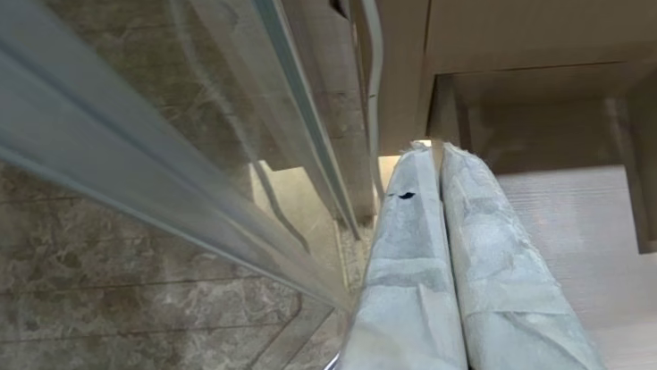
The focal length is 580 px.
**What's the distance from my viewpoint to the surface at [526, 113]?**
28 inches

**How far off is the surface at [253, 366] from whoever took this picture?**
35 inches

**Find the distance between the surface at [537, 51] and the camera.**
20 inches

